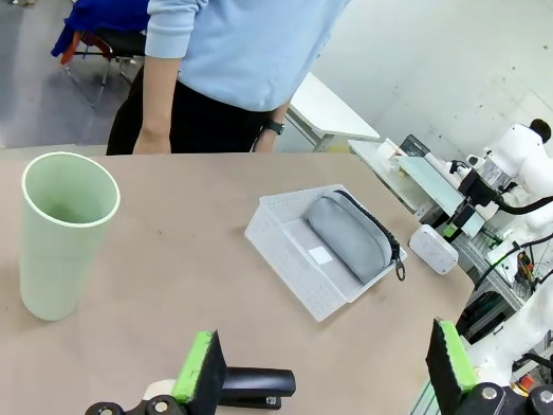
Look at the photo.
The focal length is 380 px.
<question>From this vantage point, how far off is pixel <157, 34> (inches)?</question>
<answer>approximately 25.4 inches</answer>
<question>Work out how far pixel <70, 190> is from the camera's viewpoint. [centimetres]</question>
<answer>approximately 32.7 centimetres</answer>
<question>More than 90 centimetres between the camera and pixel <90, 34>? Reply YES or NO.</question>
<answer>YES</answer>
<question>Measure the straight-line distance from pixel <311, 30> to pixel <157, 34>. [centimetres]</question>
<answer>approximately 33.8 centimetres</answer>
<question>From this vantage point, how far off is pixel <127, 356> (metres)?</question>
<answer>approximately 0.369 metres</answer>
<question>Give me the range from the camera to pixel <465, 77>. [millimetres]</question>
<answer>approximately 2736 millimetres</answer>
